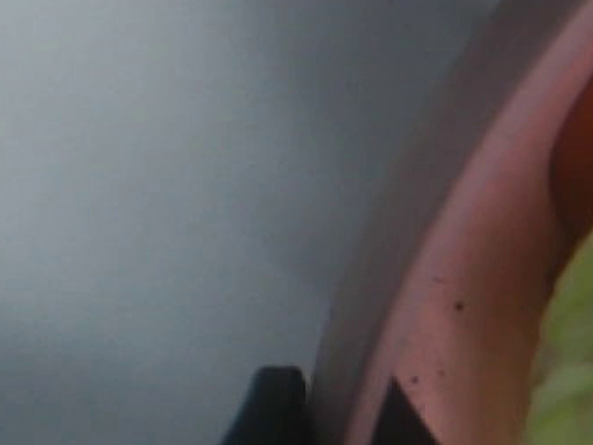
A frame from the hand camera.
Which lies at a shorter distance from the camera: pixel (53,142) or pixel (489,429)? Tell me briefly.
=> Checking pixel (53,142) against pixel (489,429), the one with less depth is pixel (489,429).
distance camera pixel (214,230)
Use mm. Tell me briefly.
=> From the lens, pixel (214,230) is about 252mm away.
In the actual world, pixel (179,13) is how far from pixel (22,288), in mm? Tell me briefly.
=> The distance of pixel (179,13) from pixel (22,288) is about 82mm.
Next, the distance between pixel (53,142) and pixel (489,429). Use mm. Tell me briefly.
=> The distance from pixel (53,142) to pixel (489,429) is 136mm.
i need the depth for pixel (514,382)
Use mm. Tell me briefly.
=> Seen from the camera, pixel (514,382) lies at a depth of 132mm.
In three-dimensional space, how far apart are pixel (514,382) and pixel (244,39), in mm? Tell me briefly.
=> The Euclidean distance from pixel (514,382) to pixel (244,39) measures 138mm.
